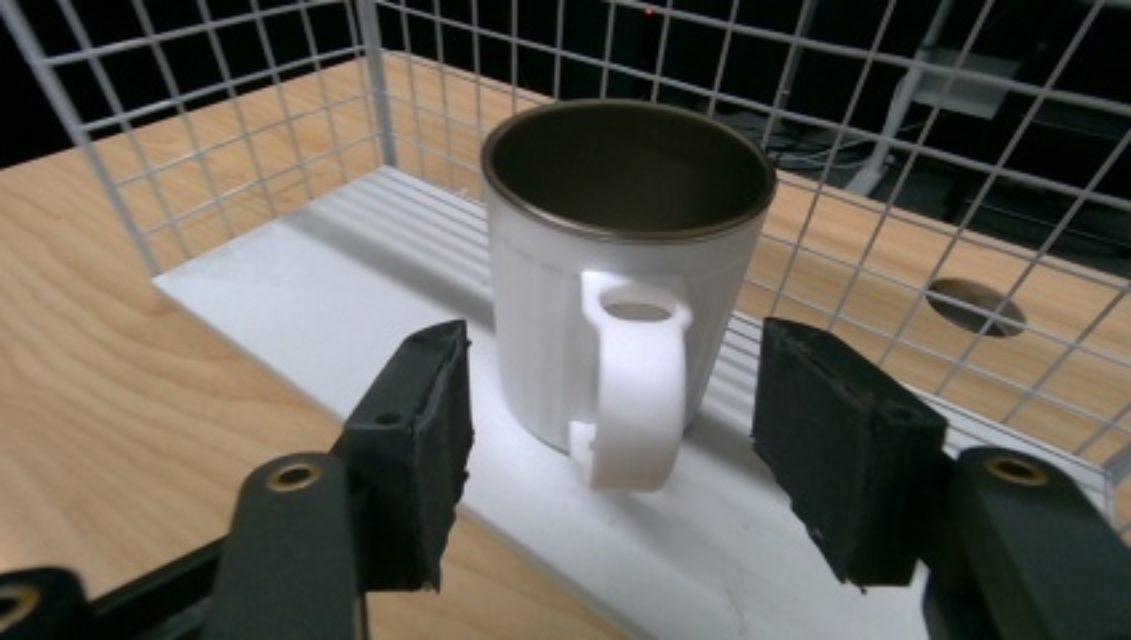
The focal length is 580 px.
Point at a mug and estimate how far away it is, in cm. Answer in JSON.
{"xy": [622, 273], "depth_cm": 15.6}
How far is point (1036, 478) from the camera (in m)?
0.062
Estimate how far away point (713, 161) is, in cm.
19.9
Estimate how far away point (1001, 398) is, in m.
0.259
